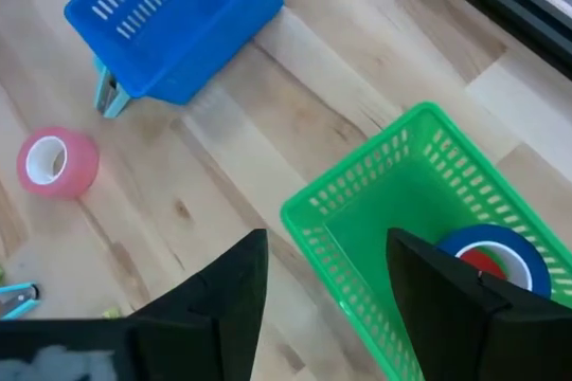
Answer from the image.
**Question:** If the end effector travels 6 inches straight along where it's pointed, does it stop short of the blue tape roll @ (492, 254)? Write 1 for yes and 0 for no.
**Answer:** 0

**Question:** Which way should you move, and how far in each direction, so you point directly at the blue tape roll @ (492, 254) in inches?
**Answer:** Right by 3.8 inches, down by 1.8 inches

